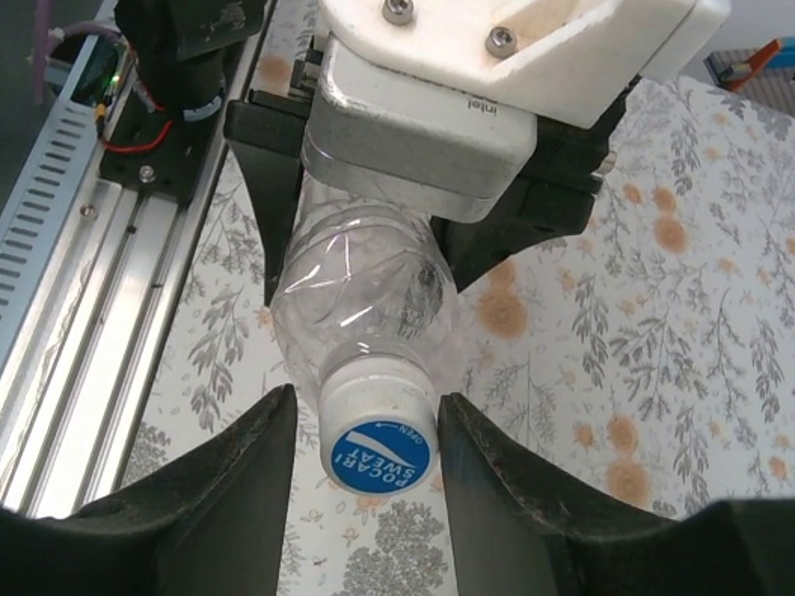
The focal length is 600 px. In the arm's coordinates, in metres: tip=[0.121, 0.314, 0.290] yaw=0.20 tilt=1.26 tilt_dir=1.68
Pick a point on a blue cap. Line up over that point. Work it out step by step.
Blue cap: at (380, 450)
Going straight down, the gripper lands at: (365, 404)
Error right in the picture ≈ 0.003 m
Error up in the picture ≈ -0.012 m
Picture right, in the arm's axes = (cos(yaw), sin(yaw)) = (cos(0.20), sin(0.20)) = (0.980, 0.199)
Picture up, in the arm's axes = (-sin(yaw), cos(yaw)) = (-0.199, 0.980)
Move = error right × picture right + error up × picture up = 0.003 × (0.980, 0.199) + (-0.012) × (-0.199, 0.980) = (0.005, -0.011) m
New position = tip + move = (0.121, 0.314) + (0.005, -0.011) = (0.126, 0.303) m
Length of the move = √(0.005² + (-0.011)²) = 0.012 m
Lined up before moving (within 0.02 m)? 0.012 < 0.02, so yes
